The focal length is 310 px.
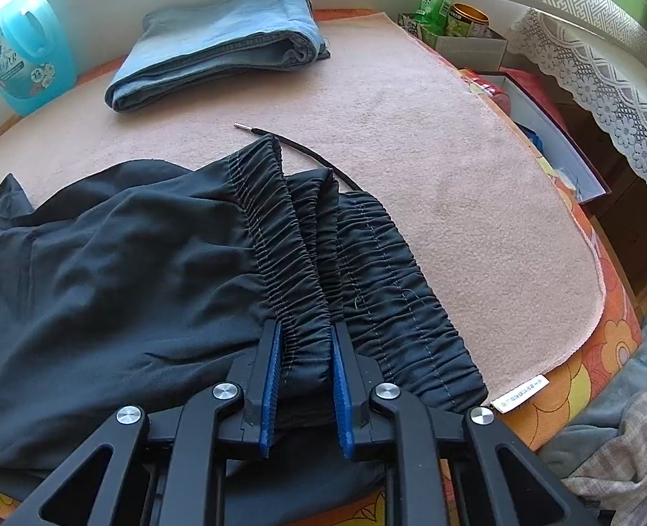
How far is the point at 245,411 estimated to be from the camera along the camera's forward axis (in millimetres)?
72

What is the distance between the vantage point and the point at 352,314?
0.452 ft

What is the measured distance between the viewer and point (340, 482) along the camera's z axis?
0.11m

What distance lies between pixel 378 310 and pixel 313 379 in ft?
0.15

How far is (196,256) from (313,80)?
0.817 feet

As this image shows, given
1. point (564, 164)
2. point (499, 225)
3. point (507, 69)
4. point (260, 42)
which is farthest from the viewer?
point (507, 69)

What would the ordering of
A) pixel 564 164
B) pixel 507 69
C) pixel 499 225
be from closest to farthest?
pixel 499 225
pixel 564 164
pixel 507 69

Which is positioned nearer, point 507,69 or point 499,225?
point 499,225

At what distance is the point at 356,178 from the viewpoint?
227mm

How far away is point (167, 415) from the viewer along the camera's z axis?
68 mm

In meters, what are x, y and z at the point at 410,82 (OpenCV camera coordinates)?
(0.101, -0.200, 0.301)

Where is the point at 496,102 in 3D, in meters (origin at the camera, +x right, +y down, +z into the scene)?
(0.260, -0.231, 0.370)

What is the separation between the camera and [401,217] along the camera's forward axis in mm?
212

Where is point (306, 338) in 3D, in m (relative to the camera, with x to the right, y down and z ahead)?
(-0.006, 0.030, 0.121)

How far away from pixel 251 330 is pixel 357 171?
0.15 meters

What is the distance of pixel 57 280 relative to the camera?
0.15 m

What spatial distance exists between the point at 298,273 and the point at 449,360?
74 mm

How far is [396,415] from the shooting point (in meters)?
0.07

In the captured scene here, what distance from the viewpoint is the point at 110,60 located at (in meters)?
0.38

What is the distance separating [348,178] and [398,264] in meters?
0.10

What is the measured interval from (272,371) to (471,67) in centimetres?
61.6

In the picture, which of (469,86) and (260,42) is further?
(469,86)

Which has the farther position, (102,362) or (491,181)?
(491,181)
